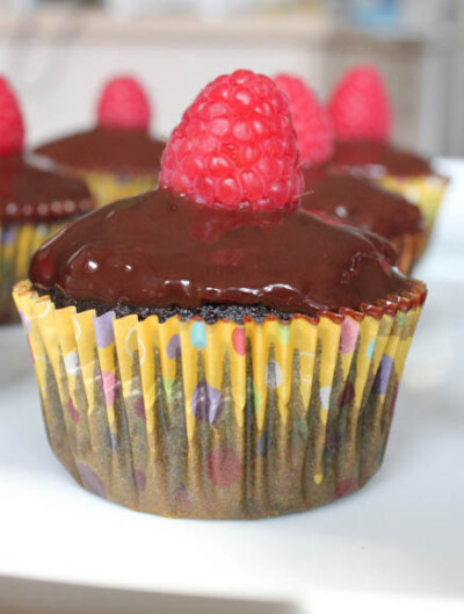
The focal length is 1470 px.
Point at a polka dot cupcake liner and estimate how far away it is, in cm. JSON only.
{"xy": [219, 404], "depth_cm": 24.0}
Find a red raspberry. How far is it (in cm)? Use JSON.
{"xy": [236, 146], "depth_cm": 24.9}
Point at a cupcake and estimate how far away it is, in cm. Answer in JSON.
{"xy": [219, 329], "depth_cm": 23.3}
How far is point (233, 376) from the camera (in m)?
0.24
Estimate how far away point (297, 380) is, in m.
0.24
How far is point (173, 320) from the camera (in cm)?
23.4
